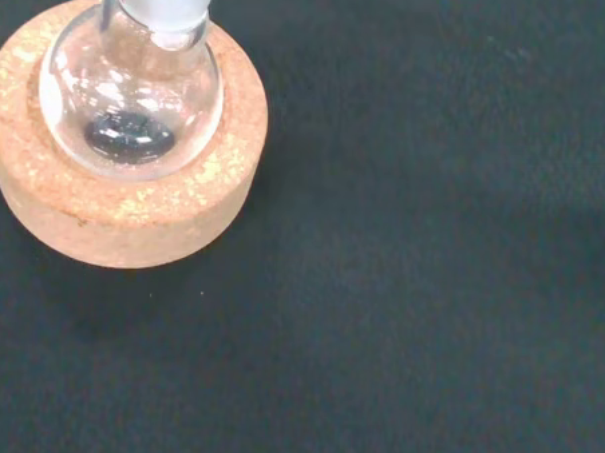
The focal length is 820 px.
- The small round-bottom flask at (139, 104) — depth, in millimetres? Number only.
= 210
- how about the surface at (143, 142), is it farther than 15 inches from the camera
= no
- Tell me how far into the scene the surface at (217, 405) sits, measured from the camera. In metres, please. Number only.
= 0.225
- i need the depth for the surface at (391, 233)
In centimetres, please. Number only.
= 26.1
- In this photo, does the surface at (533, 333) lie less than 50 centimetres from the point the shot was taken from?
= yes
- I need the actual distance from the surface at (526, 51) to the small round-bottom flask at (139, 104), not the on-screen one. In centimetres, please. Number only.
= 16.4
